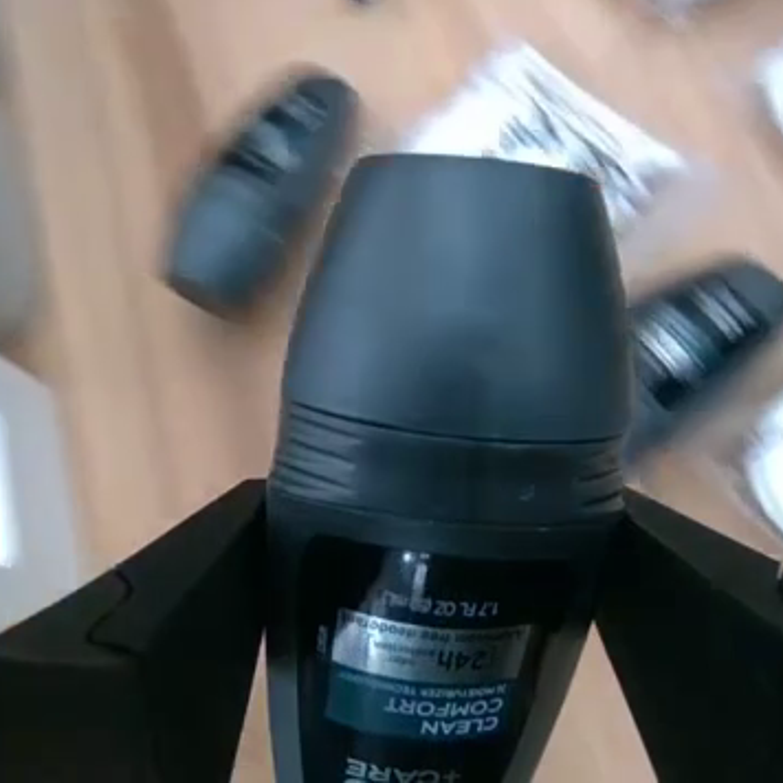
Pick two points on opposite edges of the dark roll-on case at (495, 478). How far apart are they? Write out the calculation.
True span ≈ 4.3 cm
Endpoints: (274, 461), (620, 488)
Apparent span = √((620 − 274)² + (488 − 461)²) = 347 px
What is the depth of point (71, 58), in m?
0.348
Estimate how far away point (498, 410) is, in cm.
7.9
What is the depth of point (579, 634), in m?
0.092
